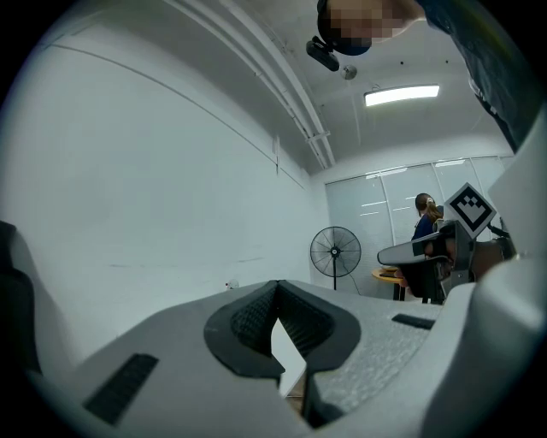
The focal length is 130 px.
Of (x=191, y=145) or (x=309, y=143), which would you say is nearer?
(x=191, y=145)

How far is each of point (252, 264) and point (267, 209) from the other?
0.554m

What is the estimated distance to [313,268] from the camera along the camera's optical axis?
2168 mm

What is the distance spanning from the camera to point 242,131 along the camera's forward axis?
1.092m

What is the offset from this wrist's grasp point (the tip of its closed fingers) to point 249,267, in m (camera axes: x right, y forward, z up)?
(-0.208, 0.860, -0.334)

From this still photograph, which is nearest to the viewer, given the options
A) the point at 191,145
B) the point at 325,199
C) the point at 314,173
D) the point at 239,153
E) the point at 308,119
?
the point at 191,145

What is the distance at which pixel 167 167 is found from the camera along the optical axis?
0.561 m

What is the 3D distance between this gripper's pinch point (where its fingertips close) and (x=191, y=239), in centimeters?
71.8

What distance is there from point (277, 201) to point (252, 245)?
2.072ft

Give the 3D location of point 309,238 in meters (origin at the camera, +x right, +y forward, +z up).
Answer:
(0.612, 2.191, -0.352)

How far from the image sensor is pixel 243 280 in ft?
2.937

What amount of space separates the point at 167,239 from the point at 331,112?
10.662 ft

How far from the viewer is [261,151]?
4.346 ft

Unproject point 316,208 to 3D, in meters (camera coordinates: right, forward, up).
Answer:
(0.868, 2.595, 0.202)

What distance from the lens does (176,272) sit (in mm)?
544

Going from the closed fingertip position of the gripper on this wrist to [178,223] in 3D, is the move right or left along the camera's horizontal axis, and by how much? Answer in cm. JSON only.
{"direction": "left", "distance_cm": 51.9}

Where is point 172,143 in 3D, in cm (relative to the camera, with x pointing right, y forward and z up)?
(-59.6, 57.5, 43.6)

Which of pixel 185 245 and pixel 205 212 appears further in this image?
pixel 205 212

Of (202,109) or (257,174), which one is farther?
(257,174)

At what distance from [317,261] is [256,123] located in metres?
2.206

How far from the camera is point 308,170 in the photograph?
285.5cm

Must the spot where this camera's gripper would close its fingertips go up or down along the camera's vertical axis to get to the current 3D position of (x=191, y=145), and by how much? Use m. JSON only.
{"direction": "up", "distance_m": 0.517}

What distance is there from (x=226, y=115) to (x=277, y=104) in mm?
1566

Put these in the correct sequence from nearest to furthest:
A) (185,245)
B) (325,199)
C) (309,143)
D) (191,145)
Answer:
(185,245) → (191,145) → (309,143) → (325,199)

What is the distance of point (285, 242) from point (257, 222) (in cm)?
51.3

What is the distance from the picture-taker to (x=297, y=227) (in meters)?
1.831

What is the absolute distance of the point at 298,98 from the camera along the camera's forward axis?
48.47 inches
